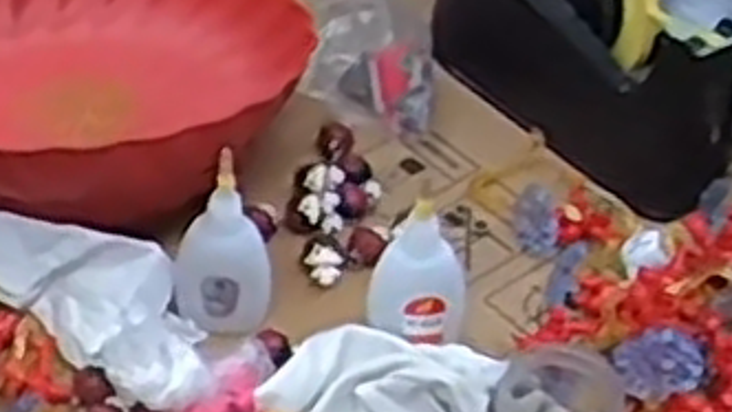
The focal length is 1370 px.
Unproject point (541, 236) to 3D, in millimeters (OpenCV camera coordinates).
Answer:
(91, 16, 732)

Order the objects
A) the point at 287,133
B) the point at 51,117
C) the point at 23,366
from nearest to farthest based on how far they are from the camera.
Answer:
the point at 23,366
the point at 51,117
the point at 287,133

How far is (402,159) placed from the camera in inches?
31.09

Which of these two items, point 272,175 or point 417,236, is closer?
point 417,236

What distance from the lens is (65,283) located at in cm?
64.8

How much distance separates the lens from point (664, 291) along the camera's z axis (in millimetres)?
681

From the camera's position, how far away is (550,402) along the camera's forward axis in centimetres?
64.3

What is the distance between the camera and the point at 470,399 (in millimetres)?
629

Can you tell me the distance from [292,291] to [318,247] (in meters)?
0.026

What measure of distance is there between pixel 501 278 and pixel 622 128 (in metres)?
0.114

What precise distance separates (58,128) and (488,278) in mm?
240

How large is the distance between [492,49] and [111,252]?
0.930 feet

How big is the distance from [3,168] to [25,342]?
84 mm

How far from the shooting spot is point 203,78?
30.64 inches

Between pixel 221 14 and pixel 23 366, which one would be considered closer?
pixel 23 366

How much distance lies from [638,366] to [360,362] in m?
0.123

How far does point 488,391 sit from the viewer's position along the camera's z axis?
0.634 meters

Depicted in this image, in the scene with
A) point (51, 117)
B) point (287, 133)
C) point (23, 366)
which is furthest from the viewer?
point (287, 133)

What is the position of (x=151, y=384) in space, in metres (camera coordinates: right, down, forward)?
(-0.094, 0.078, 0.596)

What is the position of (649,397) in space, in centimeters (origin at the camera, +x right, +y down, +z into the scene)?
(12.0, 8.1, 60.4)

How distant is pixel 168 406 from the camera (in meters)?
0.601

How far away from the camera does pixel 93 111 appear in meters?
0.735

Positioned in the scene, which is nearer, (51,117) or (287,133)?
(51,117)
